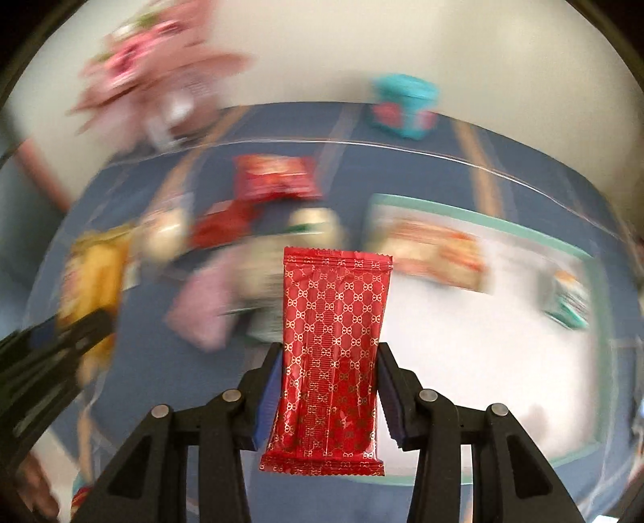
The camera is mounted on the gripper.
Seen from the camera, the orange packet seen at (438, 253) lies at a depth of 17.6 cm.
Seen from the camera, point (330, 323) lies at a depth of 11.2 cm.
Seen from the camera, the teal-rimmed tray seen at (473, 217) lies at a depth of 20.7 cm.
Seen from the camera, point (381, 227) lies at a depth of 19.3 cm.
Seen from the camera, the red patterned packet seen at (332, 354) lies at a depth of 10.8 cm.
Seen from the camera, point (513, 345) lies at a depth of 16.4 cm.
